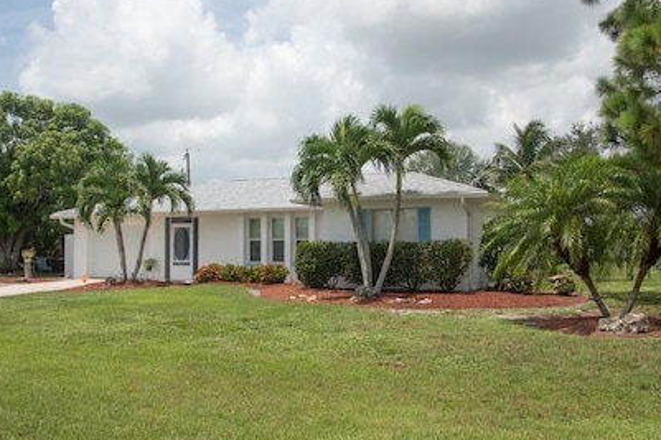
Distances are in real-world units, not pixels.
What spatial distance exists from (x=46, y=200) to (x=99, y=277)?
6020mm

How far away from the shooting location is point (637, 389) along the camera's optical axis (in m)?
8.72

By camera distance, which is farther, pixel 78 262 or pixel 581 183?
pixel 78 262

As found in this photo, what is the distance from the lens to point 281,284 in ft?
76.4

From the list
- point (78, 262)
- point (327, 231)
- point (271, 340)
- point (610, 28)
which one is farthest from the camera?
point (78, 262)

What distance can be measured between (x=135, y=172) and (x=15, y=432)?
58.2ft

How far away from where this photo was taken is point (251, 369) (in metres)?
9.58

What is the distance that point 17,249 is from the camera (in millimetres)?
32516

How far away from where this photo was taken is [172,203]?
77.0 ft

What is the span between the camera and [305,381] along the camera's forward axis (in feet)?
29.1

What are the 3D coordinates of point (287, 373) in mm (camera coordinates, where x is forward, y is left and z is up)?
(9372, 515, -1818)

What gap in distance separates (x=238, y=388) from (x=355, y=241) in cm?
1367

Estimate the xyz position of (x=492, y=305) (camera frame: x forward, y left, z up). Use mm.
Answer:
(17418, -3497, -1858)

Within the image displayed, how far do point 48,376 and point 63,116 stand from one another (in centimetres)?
2542

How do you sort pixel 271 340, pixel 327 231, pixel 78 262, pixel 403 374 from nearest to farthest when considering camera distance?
pixel 403 374 → pixel 271 340 → pixel 327 231 → pixel 78 262

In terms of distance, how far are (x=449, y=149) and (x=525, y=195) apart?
18.4 feet

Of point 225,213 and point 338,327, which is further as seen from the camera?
point 225,213

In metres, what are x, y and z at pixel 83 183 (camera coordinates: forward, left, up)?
(24.25, 7.78, 1.14)

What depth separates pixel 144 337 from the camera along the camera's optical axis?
12534mm

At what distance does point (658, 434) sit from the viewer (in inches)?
268

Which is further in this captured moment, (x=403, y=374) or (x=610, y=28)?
(x=610, y=28)

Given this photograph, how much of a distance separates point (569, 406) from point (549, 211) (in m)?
5.70

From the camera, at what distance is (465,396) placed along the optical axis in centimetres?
827
